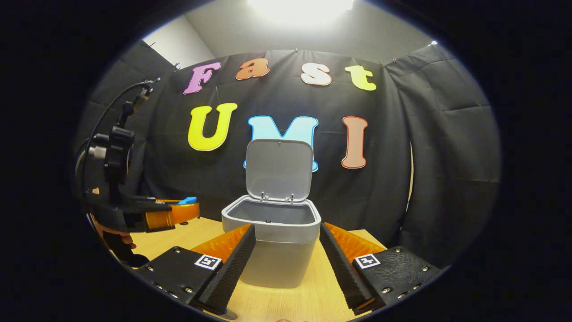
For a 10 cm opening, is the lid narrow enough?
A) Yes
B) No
B
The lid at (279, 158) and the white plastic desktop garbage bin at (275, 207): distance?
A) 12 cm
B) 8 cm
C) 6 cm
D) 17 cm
D
